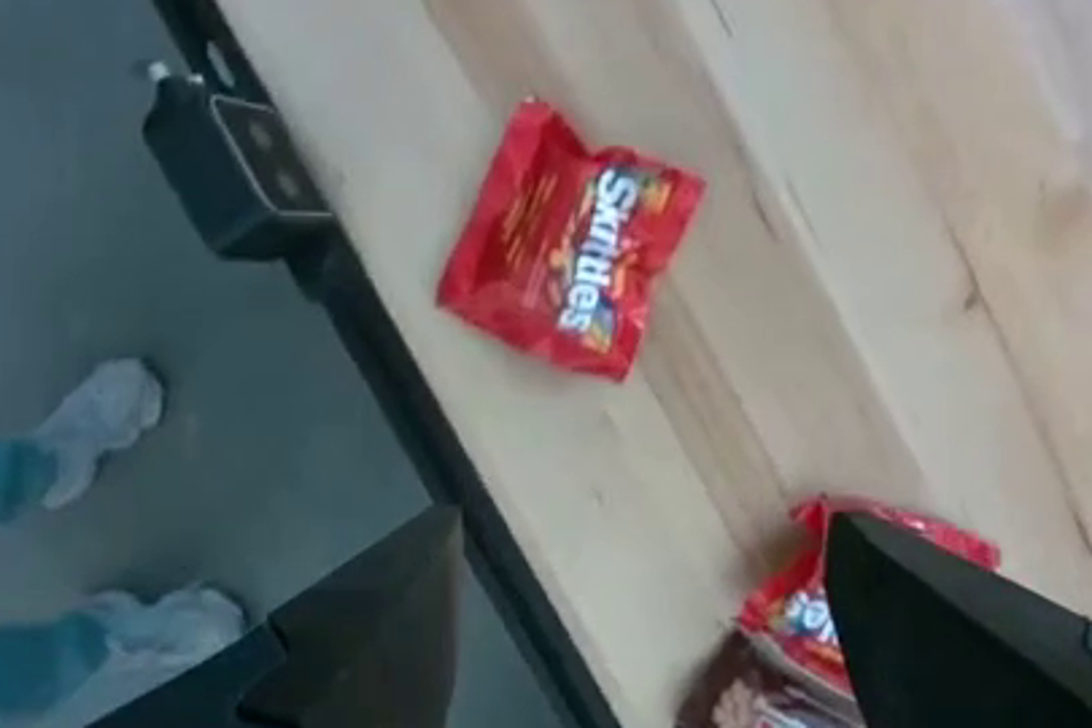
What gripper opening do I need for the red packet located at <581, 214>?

Roughly 6.7 cm.

